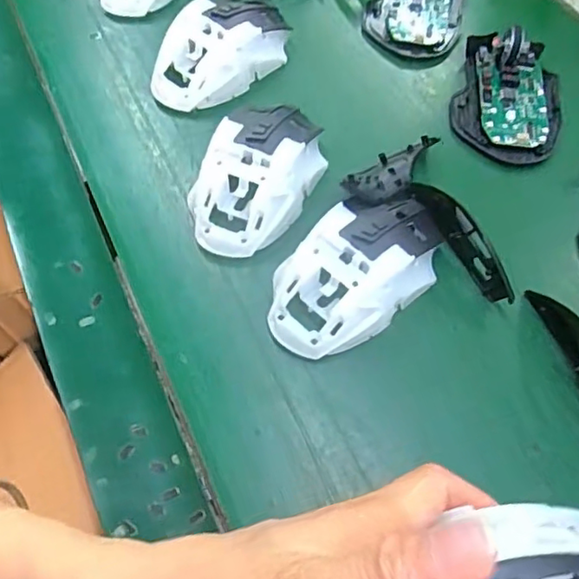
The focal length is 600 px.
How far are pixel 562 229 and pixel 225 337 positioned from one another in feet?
0.709

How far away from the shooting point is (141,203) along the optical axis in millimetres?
380

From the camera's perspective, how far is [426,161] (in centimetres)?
40.4

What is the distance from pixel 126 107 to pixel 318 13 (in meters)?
0.175

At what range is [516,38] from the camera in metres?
0.418

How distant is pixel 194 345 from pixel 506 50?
0.301 metres

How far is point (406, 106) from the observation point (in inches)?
16.53

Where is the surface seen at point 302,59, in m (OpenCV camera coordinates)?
(0.010, -0.172, 0.446)

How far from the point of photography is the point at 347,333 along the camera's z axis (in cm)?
31.6

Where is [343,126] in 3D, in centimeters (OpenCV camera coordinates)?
(3.7, -11.2, 40.9)

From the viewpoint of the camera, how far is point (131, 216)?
0.377 m

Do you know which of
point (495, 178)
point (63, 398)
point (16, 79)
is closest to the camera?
point (63, 398)

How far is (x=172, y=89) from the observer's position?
41.1 centimetres

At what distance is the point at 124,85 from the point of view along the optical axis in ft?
1.392

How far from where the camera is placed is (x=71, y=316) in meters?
0.339

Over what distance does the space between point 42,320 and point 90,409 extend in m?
0.064

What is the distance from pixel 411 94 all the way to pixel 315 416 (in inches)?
9.67

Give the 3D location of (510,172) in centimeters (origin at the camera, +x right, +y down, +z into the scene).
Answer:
(14.6, -7.8, 39.3)

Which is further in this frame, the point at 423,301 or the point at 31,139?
the point at 31,139

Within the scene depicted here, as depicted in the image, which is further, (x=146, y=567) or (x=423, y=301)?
(x=423, y=301)

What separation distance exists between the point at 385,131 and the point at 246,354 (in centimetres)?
18.6

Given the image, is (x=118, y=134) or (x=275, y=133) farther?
(x=118, y=134)

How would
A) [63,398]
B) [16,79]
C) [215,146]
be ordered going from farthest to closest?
[16,79] > [215,146] > [63,398]
